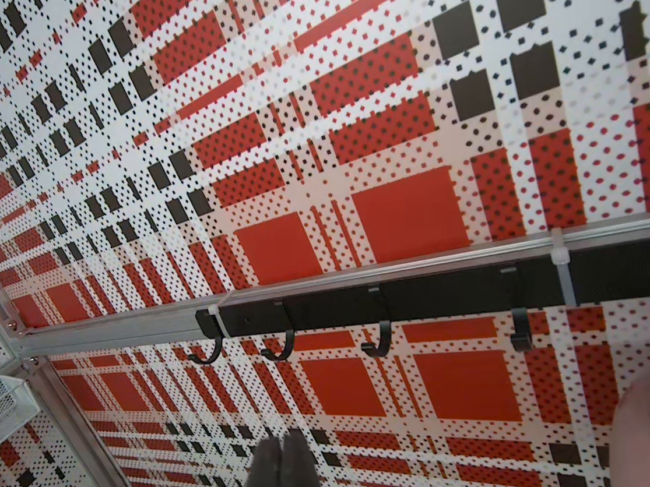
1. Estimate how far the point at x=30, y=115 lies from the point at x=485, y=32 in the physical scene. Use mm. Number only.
419
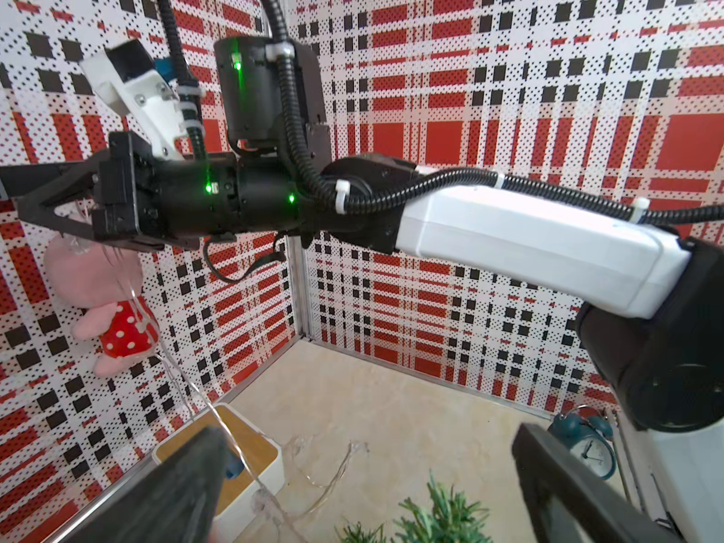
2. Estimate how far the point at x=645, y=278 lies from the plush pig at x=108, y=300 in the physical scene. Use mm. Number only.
531
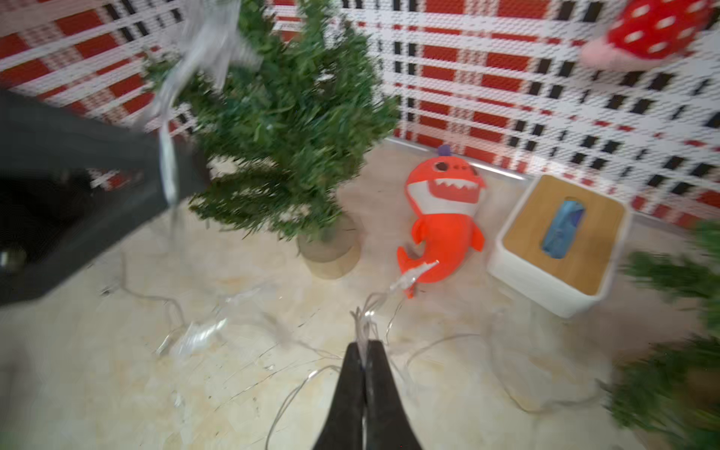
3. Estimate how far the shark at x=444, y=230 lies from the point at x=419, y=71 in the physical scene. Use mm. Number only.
330
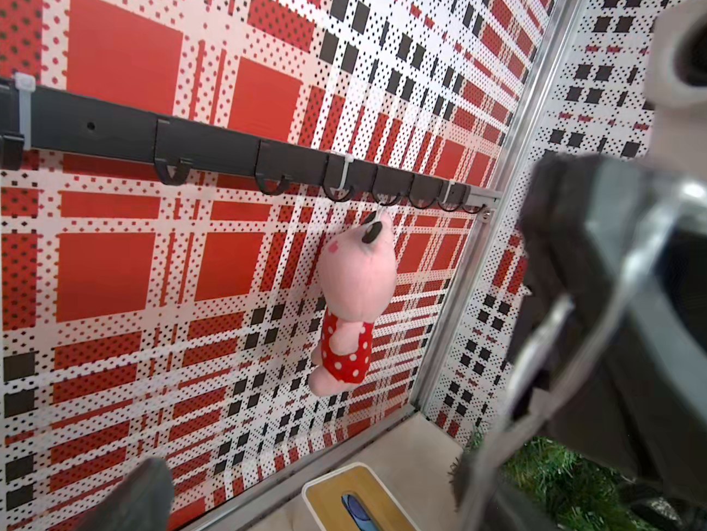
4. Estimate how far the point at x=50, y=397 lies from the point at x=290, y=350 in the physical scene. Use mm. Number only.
283
